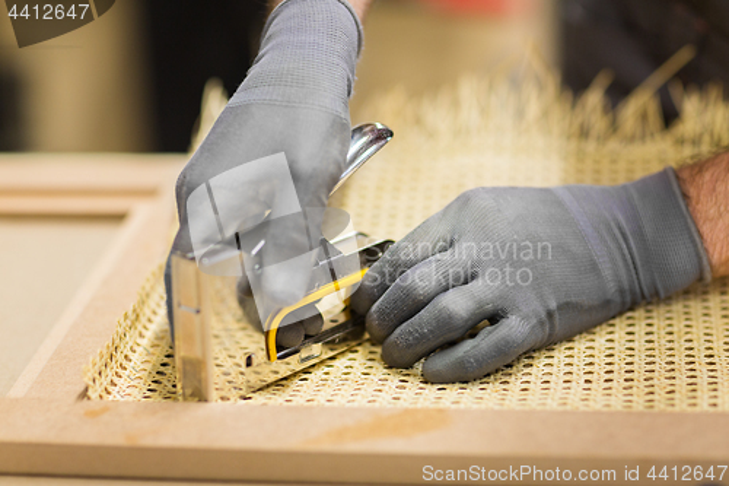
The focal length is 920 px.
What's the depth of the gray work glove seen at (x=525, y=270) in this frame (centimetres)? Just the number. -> 53.2
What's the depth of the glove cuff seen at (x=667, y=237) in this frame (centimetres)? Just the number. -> 57.4
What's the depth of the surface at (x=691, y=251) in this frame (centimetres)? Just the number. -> 57.0
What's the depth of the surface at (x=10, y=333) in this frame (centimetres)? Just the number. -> 58.9
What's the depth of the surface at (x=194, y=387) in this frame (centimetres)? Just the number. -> 47.6
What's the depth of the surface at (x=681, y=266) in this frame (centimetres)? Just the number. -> 56.7
